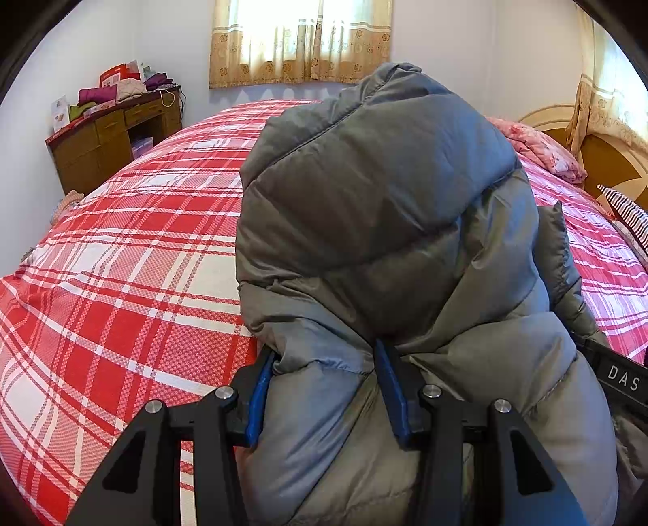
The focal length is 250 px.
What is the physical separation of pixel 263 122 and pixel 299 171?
23.46 inches

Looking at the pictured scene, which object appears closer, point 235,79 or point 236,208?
point 236,208

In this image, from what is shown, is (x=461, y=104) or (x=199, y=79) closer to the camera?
(x=461, y=104)

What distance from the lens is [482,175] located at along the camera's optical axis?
88 mm

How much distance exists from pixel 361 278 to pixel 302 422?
0.208ft

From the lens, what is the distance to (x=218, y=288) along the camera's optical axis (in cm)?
16.7

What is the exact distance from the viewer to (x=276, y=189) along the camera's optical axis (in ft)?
0.340

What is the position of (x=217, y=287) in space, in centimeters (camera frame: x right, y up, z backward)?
(-7.9, -0.9, -16.7)

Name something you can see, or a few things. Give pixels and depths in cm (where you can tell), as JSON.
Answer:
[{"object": "wooden desk", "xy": [109, 138]}, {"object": "folded pink quilt", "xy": [543, 150]}, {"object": "curtained window", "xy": [300, 41]}, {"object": "striped pillow", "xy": [628, 211]}, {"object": "grey puffer jacket", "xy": [385, 211], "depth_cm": 9.2}]

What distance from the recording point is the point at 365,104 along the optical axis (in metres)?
0.091

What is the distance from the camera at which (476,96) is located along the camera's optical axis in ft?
4.508

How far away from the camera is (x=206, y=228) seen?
0.698 feet

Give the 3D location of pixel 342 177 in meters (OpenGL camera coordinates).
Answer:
(0.006, 0.039, -0.094)

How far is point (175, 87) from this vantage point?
1.268 metres

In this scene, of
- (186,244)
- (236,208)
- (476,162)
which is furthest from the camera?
(236,208)

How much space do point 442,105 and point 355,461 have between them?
0.153 metres

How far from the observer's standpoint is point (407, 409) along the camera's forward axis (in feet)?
0.228

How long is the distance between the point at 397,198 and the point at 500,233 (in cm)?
4.6
